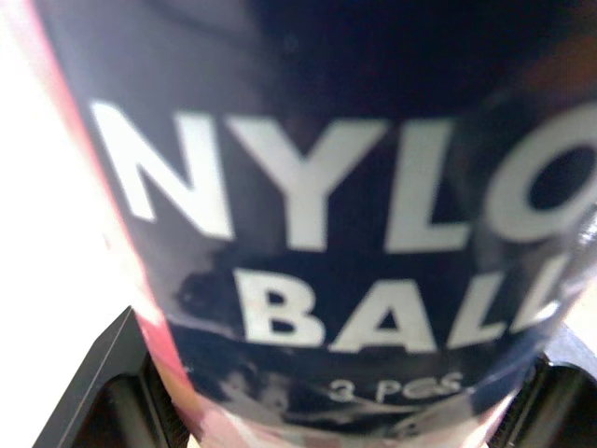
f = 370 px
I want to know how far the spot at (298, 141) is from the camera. 0.037 m.
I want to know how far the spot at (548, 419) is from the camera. 0.062 m.
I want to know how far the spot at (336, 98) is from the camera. 0.035 m.
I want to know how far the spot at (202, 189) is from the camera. 0.042 m.
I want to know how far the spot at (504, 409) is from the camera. 0.062 m.
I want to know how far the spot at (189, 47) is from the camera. 0.034 m.
